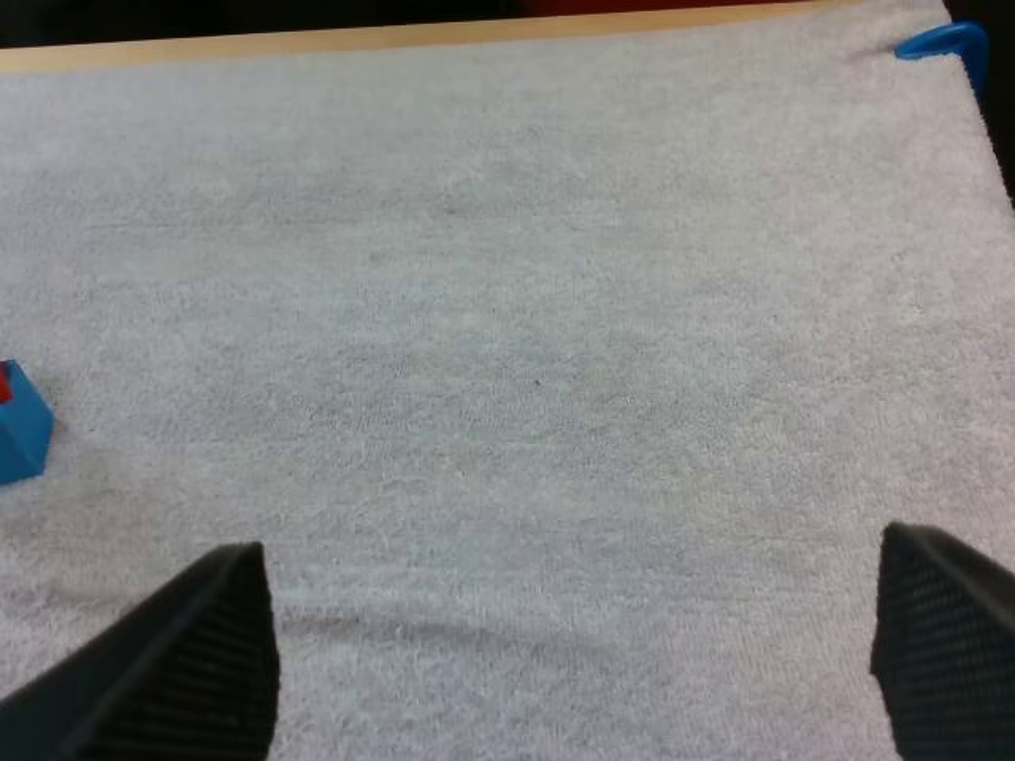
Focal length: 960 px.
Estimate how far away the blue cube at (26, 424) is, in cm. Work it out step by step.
Real size ≈ 5.0 cm
Edges: (26, 376), (26, 478)
Apparent size = 478 - 376 = 102 px
Distance = focal length · real size / apparent size = 960 · 5.0 / 102 = 47.1 cm
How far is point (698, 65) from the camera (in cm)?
63.4
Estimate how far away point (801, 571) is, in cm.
37.2
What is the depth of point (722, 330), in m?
0.466
